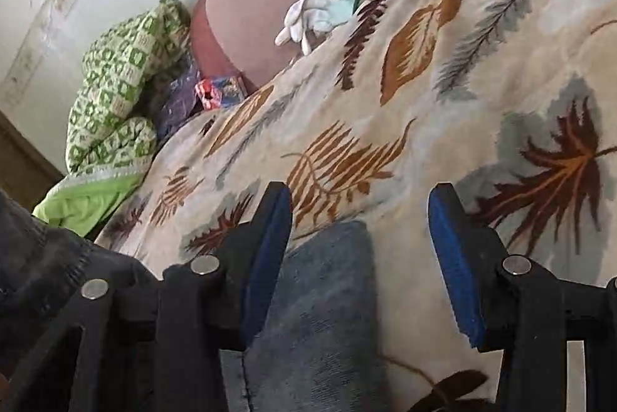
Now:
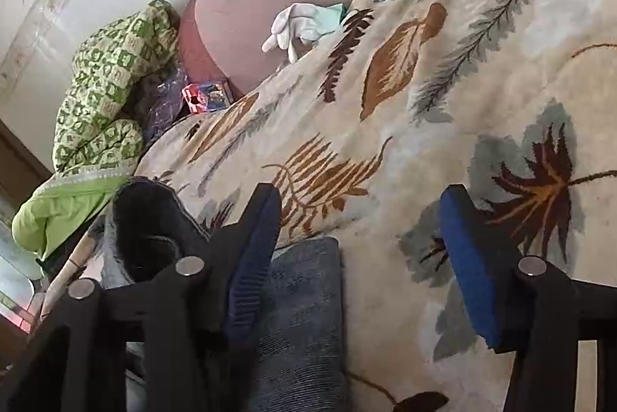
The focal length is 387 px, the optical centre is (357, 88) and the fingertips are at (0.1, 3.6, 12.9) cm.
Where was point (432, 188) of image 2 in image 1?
[461, 165]
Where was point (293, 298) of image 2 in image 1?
[321, 283]
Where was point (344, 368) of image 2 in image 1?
[377, 352]
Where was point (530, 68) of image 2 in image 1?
[550, 45]
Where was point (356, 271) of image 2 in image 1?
[386, 252]
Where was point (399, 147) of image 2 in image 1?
[426, 126]
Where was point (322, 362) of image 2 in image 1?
[353, 347]
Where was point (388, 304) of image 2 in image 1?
[422, 283]
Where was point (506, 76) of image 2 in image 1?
[527, 54]
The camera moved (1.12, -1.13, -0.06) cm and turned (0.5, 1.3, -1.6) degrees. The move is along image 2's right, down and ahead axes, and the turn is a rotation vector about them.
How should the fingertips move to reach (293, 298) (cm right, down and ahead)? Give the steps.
Same point in image 1: (321, 283)
Lens distortion: too large to triangulate
Depth by eye ~ 22.7 cm
Right of the camera ~ -4.2 cm
Down from the camera ~ 13.9 cm
From the fingertips = (right, down, depth) - fingertips = (-4.2, 13.9, 22.7) - (0.1, 3.6, 12.9) = (-4.3, 10.3, 9.8) cm
Between the fingers? no
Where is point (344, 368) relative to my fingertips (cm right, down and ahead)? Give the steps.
Same point in image 1: (377, 352)
Lens distortion: too large to triangulate
Depth by eye ~ 17.8 cm
Right of the camera ~ -0.7 cm
Down from the camera ~ 15.9 cm
From the fingertips = (right, down, depth) - fingertips = (-0.7, 15.9, 17.8) - (0.1, 3.6, 12.9) = (-0.8, 12.3, 4.9) cm
Between the fingers? no
